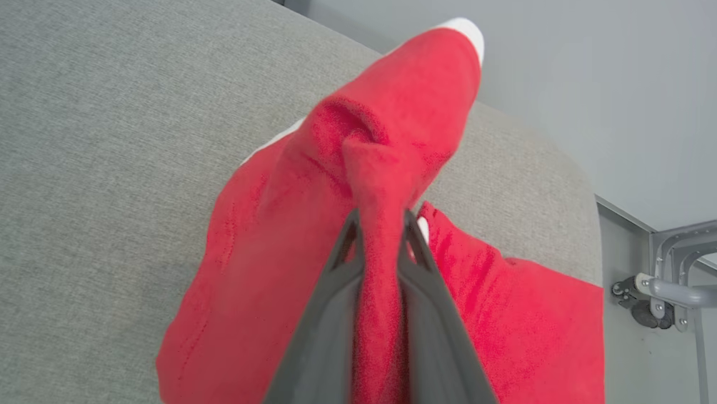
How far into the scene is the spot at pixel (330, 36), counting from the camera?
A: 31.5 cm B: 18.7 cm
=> A: 31.5 cm
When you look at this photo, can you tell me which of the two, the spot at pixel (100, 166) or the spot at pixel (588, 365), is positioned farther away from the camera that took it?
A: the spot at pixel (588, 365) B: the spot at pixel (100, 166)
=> A: the spot at pixel (588, 365)
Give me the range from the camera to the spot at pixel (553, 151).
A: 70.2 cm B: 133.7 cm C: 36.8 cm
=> C: 36.8 cm
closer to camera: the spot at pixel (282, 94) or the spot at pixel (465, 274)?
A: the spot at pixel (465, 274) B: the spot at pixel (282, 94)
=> A: the spot at pixel (465, 274)
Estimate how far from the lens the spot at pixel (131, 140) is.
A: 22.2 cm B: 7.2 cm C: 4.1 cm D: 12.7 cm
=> A: 22.2 cm
